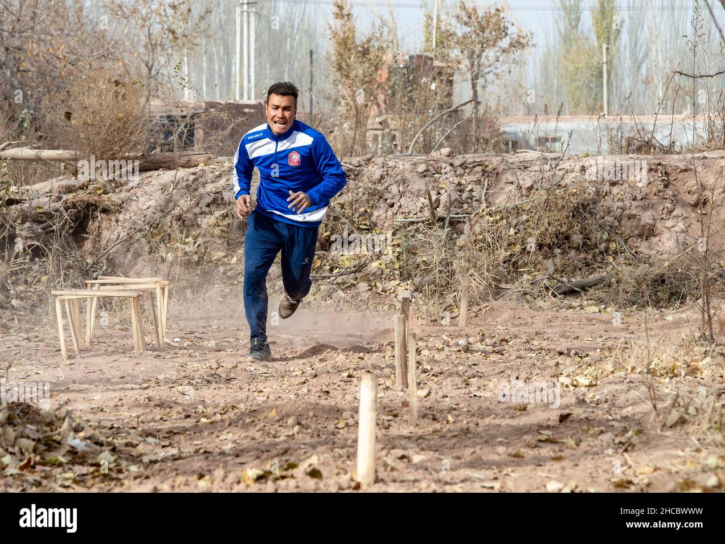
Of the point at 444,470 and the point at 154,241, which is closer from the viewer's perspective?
the point at 444,470

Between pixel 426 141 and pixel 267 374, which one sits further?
pixel 426 141

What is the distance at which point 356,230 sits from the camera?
31.5ft

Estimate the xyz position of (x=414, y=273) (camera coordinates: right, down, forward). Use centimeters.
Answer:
(62, 1, 892)

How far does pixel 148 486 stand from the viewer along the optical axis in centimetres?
326

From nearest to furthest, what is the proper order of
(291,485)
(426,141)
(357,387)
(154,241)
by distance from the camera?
(291,485), (357,387), (154,241), (426,141)

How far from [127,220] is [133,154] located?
3.82ft

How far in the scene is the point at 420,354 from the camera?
6040 mm

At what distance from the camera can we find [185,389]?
198 inches

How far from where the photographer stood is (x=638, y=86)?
39.2 meters

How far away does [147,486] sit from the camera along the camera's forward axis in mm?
3266

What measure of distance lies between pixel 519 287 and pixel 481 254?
0.58m

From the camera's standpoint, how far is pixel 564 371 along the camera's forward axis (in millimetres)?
5284

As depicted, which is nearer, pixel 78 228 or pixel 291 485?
pixel 291 485

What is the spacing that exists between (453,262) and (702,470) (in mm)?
5636

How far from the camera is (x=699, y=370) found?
16.4 ft

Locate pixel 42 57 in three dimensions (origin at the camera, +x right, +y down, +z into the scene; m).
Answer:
(-6.79, -4.55, 15.72)

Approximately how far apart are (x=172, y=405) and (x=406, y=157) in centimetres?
664

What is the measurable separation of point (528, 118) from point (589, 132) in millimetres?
1606

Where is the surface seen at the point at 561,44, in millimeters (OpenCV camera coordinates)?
(11081, -12667, 41396)

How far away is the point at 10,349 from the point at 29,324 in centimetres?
148

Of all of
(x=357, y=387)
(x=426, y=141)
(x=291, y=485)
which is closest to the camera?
(x=291, y=485)

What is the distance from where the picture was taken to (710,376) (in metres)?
4.85
